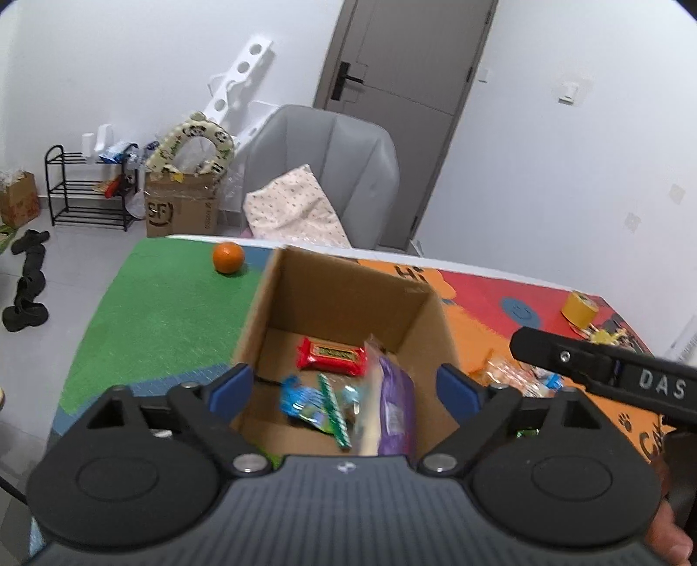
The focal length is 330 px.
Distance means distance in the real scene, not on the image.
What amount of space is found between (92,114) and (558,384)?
230.6 centimetres

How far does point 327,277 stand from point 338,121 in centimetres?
85.2

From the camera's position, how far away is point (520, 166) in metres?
1.244

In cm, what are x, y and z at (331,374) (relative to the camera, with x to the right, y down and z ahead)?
(-1.3, 7.8, 29.7)

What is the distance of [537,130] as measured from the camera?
1126 mm

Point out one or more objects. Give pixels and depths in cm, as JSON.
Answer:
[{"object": "bench", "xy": [166, 314], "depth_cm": 31.7}, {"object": "open cardboard box", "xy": [349, 292], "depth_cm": 30.9}]

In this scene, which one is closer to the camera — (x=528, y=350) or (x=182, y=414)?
(x=182, y=414)

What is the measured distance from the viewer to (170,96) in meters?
1.355

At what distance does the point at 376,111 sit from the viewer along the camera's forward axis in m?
1.669

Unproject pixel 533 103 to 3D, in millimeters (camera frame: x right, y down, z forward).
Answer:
(874, -872, 1130)

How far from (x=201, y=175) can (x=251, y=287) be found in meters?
1.300

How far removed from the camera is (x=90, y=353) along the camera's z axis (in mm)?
241

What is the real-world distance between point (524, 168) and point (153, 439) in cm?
155.2

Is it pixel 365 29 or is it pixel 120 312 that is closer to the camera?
pixel 120 312

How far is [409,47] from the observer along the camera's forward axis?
143.5 centimetres

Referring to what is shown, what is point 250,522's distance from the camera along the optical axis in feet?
0.139

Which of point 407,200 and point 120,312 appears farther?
point 407,200

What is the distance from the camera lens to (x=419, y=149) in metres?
1.856
